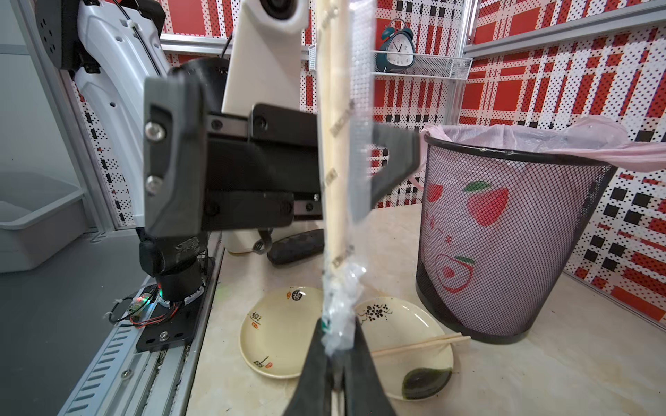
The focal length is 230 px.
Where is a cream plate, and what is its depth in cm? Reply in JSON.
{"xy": [278, 324], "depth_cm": 37.1}
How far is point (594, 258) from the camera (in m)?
0.514
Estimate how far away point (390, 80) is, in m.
0.712
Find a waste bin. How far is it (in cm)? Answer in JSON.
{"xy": [510, 204], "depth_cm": 27.5}
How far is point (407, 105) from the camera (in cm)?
75.7
